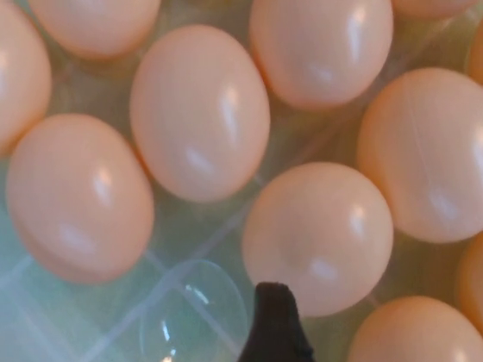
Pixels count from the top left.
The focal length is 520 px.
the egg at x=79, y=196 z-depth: 153 mm
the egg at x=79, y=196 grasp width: 42 mm
